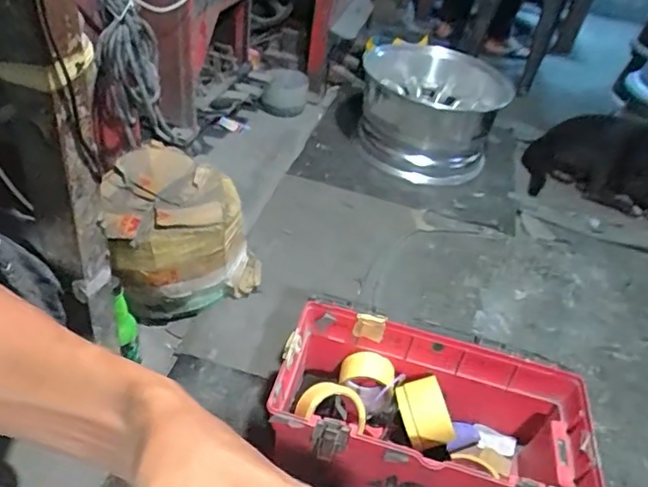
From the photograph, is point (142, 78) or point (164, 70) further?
point (164, 70)

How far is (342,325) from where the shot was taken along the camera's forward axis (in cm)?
78.3

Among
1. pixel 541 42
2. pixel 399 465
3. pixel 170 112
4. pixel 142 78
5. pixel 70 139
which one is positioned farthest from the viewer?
pixel 541 42

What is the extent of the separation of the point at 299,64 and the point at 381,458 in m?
1.580

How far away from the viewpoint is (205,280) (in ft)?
2.951

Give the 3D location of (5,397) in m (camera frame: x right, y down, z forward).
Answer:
(-0.174, 0.084, 0.280)

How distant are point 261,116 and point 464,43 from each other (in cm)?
98.1

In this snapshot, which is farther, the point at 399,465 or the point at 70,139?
the point at 399,465

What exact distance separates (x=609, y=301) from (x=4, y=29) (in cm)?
115.9

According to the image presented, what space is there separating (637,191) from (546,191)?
0.226 m

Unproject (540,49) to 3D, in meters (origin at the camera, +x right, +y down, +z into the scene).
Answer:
(0.913, -0.819, 2.156)

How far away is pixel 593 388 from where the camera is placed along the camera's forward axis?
3.054 ft

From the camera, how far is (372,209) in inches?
50.03

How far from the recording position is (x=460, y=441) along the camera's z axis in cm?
81.2

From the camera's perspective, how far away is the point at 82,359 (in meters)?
0.284

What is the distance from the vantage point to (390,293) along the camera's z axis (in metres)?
1.043

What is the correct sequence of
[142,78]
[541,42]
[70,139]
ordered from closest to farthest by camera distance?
[70,139]
[142,78]
[541,42]

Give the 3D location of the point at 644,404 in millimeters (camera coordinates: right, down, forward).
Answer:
(585, 294, 931)

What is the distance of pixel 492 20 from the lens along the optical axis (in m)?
1.870

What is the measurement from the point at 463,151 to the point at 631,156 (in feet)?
1.455

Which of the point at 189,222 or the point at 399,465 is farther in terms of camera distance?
the point at 189,222

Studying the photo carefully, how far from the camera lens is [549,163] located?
4.624ft
